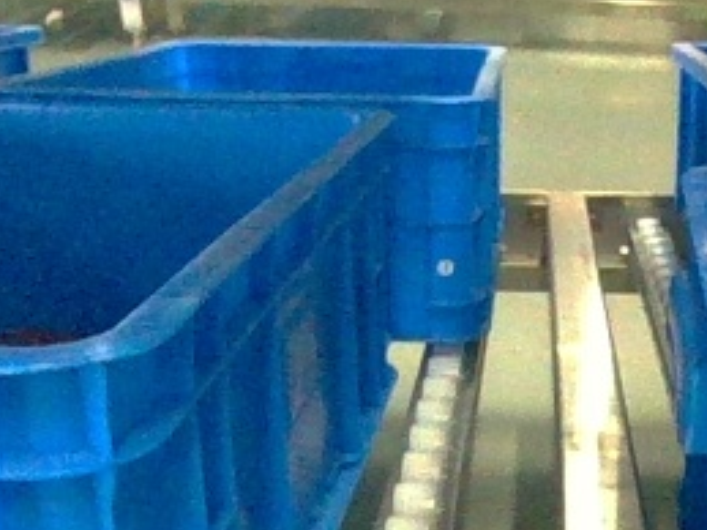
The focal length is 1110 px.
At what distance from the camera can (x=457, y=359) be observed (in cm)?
72.8

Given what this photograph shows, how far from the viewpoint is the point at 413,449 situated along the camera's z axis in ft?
2.018

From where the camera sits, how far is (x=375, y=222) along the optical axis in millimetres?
642

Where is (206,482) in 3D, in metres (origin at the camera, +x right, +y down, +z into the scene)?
(-0.042, 0.063, 0.328)

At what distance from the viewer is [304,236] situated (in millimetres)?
439

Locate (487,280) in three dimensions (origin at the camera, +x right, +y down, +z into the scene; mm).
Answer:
(90, 10, 745)

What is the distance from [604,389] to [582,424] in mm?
42

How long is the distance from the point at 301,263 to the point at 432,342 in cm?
31.2

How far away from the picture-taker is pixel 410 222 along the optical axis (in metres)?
0.717

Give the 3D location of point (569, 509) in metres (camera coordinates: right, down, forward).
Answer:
(0.101, 0.116, 0.509)

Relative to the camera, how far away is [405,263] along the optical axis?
0.723 meters

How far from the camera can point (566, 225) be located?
0.981m

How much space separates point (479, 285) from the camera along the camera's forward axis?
0.732 meters

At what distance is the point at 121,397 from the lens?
0.271 meters
